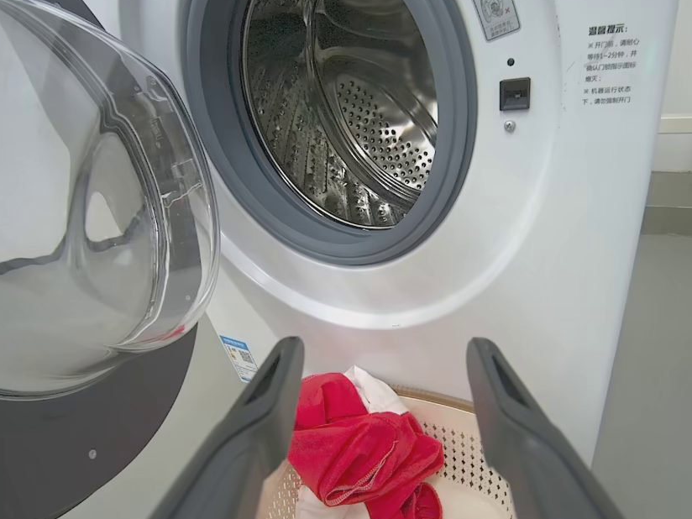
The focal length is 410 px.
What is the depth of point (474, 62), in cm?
30.4
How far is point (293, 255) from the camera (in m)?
0.523
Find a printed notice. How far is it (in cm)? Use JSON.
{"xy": [612, 50], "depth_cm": 24.5}
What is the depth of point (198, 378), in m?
0.804
